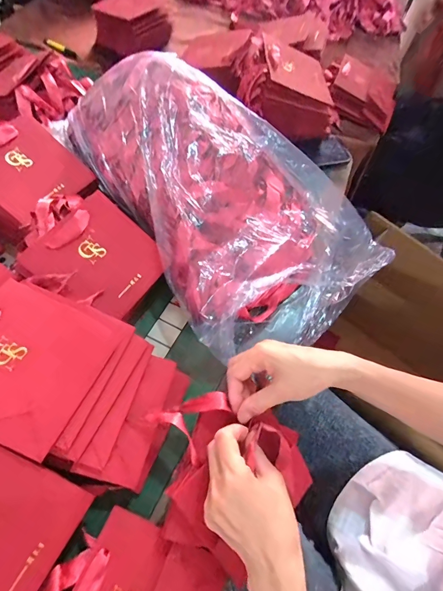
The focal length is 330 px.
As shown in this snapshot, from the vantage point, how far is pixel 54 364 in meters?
0.35

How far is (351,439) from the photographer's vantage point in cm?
48.9

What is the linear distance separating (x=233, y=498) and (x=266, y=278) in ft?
0.80

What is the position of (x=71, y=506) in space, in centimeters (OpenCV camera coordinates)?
(-15.1, 21.2, 32.8)

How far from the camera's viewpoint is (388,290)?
0.83 m

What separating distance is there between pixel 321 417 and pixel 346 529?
14.4 centimetres

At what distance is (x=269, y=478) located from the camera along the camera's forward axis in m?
0.31

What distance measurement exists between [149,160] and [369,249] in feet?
1.18

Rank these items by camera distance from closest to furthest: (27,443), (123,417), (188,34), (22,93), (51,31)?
(27,443) → (123,417) → (22,93) → (188,34) → (51,31)

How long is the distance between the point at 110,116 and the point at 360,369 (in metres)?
0.50

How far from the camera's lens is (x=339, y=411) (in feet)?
1.67

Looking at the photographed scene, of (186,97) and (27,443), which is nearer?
(27,443)

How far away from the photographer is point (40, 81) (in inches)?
23.26

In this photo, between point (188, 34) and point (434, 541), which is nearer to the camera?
point (434, 541)

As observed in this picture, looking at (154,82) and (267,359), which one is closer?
(267,359)

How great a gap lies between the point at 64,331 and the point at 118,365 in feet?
0.23

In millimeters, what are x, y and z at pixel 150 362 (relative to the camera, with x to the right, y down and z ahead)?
(-85, 81, 391)

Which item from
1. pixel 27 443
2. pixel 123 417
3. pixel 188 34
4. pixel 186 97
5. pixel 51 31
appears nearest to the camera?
pixel 27 443

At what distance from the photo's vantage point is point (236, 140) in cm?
46.2

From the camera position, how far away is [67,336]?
0.36 m

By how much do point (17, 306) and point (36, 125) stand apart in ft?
1.07

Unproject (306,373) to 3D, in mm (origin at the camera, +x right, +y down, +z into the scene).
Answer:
(90, 82, 344)

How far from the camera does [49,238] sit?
407 mm
